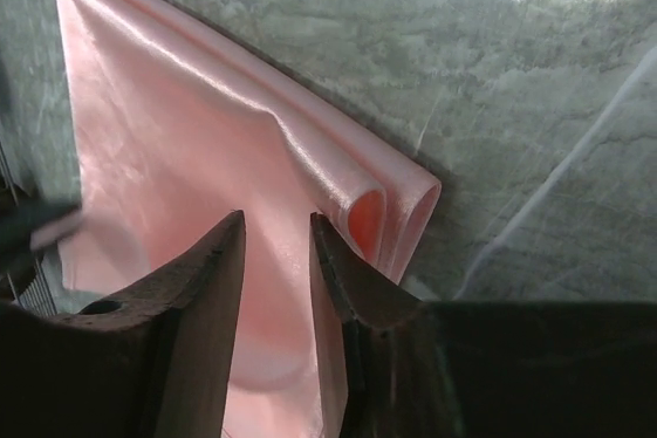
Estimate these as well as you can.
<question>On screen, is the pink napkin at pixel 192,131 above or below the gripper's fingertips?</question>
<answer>above</answer>
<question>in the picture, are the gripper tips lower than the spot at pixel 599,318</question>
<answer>no</answer>
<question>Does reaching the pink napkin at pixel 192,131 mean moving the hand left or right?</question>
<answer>left</answer>
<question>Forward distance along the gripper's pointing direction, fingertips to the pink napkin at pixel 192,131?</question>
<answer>6.0cm</answer>
